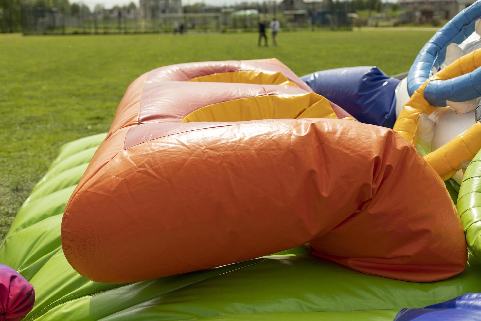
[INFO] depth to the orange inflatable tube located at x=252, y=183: 3.2 meters
